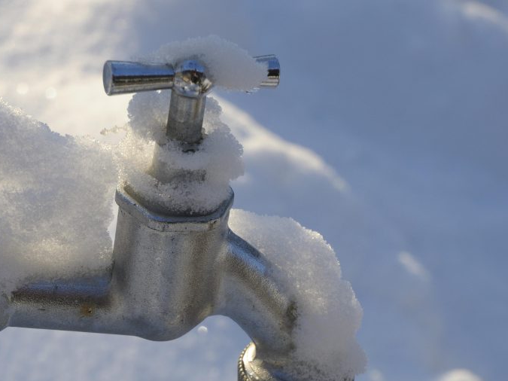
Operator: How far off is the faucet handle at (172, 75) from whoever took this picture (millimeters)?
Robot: It's roughly 399 millimeters from the lens.
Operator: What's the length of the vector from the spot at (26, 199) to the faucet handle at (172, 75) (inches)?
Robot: My estimate is 2.3 inches.
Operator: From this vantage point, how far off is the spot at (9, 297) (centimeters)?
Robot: Maybe 42.3 centimeters.
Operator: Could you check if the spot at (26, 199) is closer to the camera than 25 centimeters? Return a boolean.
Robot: False
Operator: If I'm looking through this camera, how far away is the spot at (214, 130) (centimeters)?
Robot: Around 42.4 centimeters.
